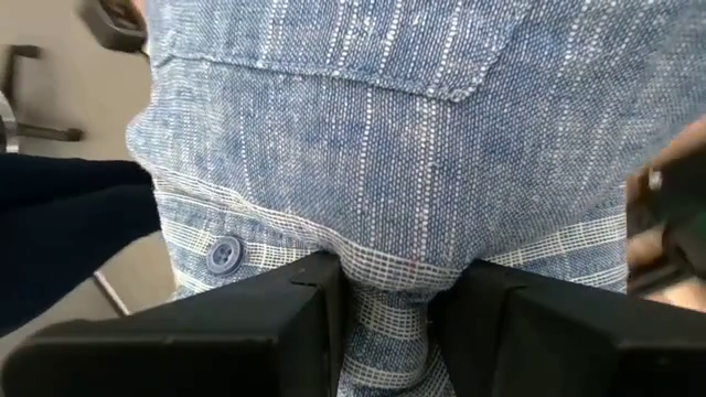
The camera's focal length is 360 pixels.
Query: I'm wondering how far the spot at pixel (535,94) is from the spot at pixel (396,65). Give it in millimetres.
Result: The distance is about 31mm.
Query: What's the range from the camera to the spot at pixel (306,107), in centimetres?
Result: Maybe 8.9cm.
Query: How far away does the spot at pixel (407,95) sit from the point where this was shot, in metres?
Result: That's 0.081m.
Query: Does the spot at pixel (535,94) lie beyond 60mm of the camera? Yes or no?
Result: yes
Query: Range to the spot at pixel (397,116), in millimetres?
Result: I'd estimate 82mm.
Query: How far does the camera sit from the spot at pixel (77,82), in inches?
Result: 57.5in or so.
